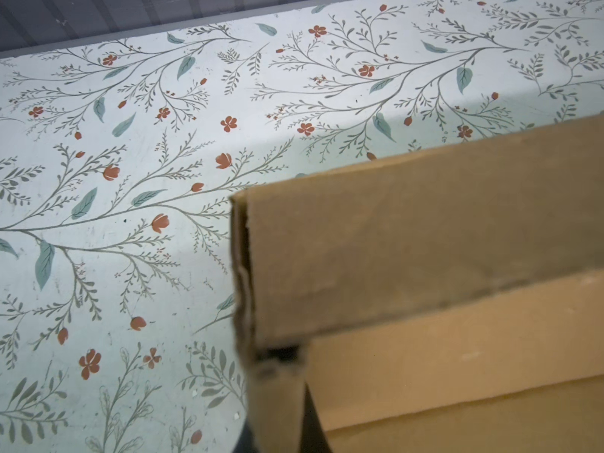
Operator: Distance between pixel (x=186, y=40) and pixel (x=78, y=339) please
Answer in millimetres.
Robot: 299 millimeters
Operator: what depth is pixel (x=111, y=47) at
Answer in millimetres.
Robot: 279 millimeters
Operator: How far would I have to move to get from pixel (x=424, y=134) to pixel (x=139, y=378) in a straight line? Answer in millimetres.
Robot: 289 millimeters
Operator: How far is pixel (x=424, y=134) from me, looking through this camera? Answer in millimetres.
Robot: 236 millimeters
